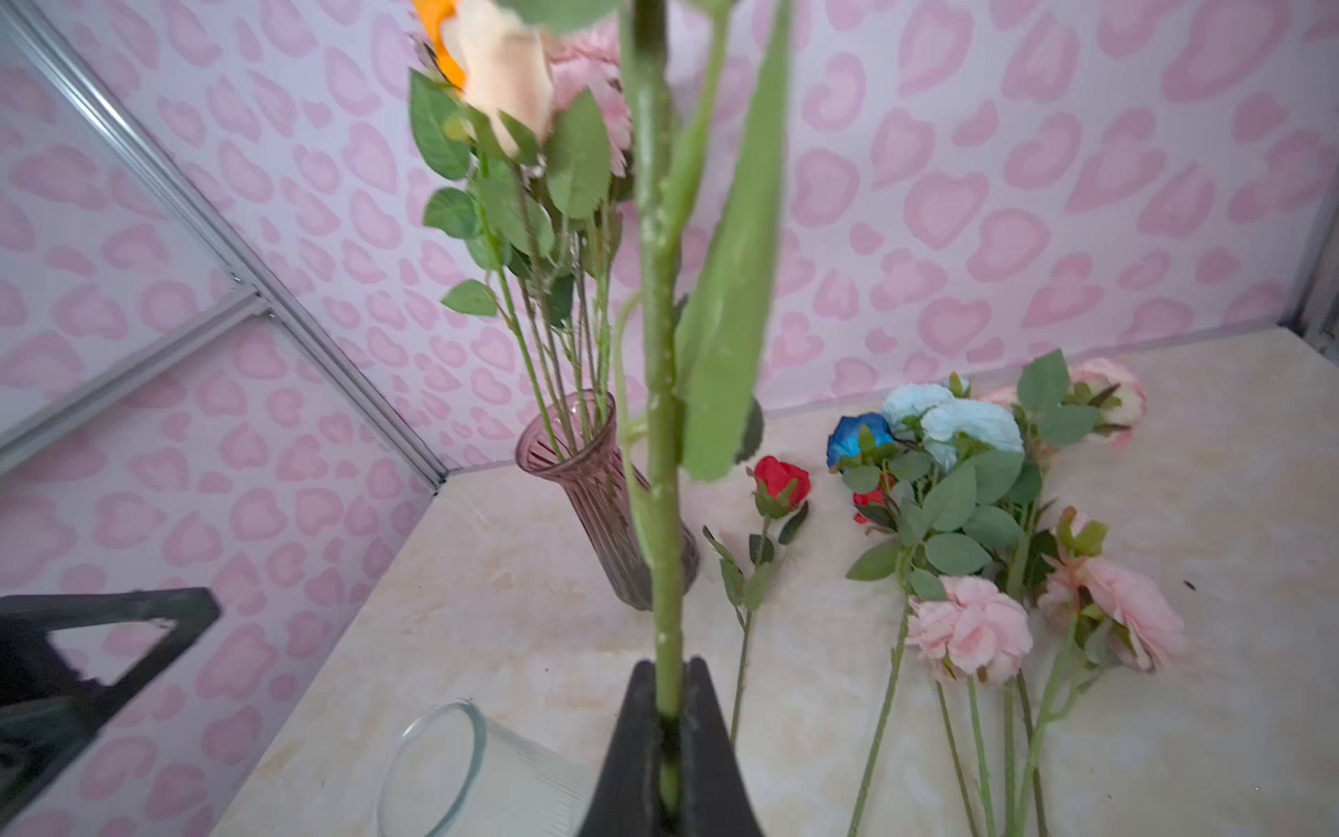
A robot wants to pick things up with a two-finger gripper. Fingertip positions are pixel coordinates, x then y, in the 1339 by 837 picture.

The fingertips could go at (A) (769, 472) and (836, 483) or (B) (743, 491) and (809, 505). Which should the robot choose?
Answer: B

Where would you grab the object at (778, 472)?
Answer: [[746, 482], [810, 507]]

